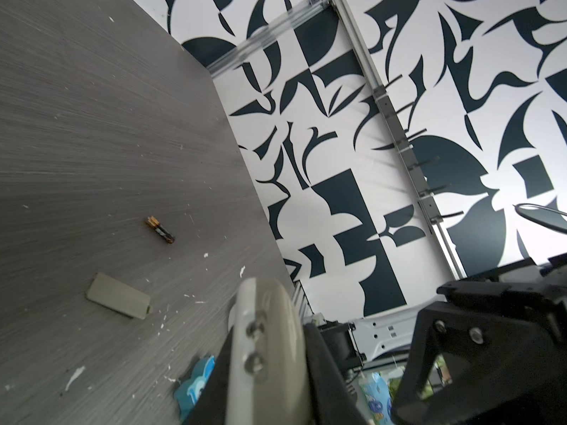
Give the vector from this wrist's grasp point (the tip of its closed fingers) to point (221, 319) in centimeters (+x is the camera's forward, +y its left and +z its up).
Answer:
(25.9, 8.7, -10.1)

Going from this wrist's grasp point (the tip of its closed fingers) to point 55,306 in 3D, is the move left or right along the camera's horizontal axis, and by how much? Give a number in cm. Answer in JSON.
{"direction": "left", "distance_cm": 16.7}

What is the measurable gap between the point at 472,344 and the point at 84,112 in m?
0.39

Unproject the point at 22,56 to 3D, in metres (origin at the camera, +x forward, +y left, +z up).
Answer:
(0.208, 0.250, 0.139)

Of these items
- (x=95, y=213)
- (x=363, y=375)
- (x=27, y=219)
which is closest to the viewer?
(x=27, y=219)

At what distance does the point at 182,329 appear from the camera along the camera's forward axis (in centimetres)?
28.0

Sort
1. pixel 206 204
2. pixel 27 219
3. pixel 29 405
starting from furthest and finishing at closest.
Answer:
pixel 206 204, pixel 27 219, pixel 29 405

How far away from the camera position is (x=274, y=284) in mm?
76

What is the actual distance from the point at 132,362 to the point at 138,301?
0.05 meters

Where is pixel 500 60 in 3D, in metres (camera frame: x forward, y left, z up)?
(0.643, -0.569, 0.376)

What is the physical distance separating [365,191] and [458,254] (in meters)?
0.30

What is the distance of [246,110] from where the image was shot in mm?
782

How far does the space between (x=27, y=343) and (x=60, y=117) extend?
0.19m

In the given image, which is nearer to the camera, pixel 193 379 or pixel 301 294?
pixel 193 379

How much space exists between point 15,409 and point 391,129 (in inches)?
31.22

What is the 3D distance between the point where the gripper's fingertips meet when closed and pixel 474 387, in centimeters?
10.2

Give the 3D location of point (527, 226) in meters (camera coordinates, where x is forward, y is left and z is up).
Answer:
(0.666, -0.641, -0.035)

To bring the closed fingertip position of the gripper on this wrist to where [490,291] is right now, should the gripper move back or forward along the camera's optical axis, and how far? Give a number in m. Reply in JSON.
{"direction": "forward", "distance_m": 0.057}

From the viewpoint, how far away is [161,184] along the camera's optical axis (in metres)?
0.33

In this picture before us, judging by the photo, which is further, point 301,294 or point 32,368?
point 301,294

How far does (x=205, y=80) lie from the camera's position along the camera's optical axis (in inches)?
26.46

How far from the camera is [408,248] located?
0.73 meters

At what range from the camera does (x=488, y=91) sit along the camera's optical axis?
2.150ft

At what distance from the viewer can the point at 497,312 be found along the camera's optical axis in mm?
148

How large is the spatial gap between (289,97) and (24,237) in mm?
723

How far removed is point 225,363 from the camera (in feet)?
0.23

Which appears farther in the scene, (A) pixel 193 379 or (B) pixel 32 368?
(A) pixel 193 379
